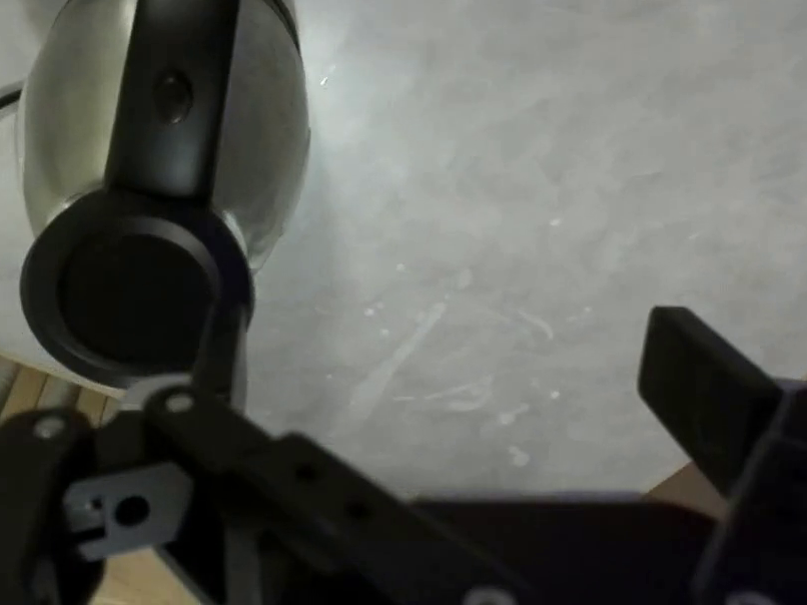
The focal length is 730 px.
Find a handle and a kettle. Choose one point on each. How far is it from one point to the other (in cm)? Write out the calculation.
Handle: pixel (162, 160), depth ~ 27.9 cm
Kettle: pixel (162, 112), depth ~ 27.3 cm
Gap across the image ~ 1.7 cm
Depth gap = 27.9 - 27.3 = 0.6 cm
Total distance = sqrt(gap across the image**2 + depth gap**2) = sqrt(1.7**2 + 0.6**2) = 1.8 cm
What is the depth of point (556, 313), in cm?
64.2
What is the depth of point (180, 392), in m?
0.117
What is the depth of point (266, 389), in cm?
68.4
